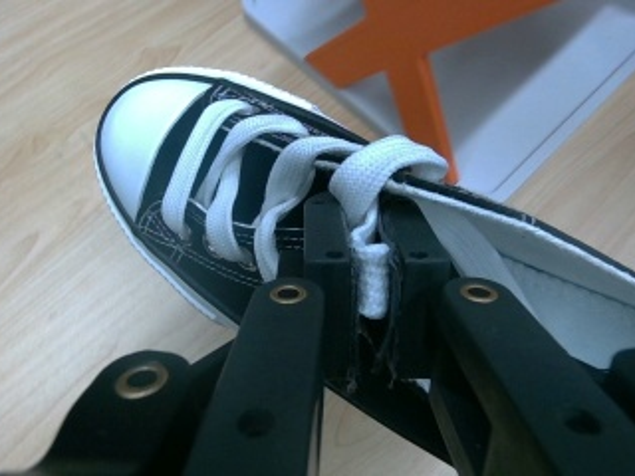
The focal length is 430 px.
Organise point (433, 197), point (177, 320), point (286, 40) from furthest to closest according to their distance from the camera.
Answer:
point (286, 40) → point (177, 320) → point (433, 197)

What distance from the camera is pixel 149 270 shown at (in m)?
0.272

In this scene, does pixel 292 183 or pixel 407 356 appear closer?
pixel 407 356

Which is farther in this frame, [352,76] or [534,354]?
[352,76]

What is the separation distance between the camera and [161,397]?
57 mm

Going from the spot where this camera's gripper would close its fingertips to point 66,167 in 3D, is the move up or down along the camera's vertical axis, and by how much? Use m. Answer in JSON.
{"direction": "up", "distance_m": 0.044}

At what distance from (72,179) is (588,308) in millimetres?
307

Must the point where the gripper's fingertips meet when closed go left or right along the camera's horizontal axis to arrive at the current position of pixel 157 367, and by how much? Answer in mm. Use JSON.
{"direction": "left", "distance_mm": 30}

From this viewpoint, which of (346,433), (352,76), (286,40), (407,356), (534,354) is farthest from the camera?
(286,40)

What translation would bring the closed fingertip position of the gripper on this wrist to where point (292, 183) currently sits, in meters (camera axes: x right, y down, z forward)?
(-0.015, -0.012, 0.021)

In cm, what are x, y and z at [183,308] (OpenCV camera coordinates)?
(-8.2, 4.3, 26.5)

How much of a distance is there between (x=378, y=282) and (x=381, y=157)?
3.5 cm

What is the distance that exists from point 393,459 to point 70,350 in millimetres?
197

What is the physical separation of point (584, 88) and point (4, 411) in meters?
0.437

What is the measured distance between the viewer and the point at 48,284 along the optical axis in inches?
10.61

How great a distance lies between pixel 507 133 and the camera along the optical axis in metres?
0.304

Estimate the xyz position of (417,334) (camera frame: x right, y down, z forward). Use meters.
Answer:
(0.020, 0.020, 0.087)

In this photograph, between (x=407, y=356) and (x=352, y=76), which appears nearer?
(x=407, y=356)

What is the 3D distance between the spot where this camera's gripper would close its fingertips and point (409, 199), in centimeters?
2.0

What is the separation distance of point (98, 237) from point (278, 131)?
191 millimetres

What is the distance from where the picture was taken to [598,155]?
307mm

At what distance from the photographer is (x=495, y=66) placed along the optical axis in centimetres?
32.4

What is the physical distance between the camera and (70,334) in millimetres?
259

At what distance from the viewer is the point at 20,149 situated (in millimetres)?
304

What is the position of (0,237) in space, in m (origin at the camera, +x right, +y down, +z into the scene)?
(-0.204, -0.001, 0.280)

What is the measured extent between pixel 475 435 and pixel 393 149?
71mm

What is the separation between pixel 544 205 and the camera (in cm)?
29.2
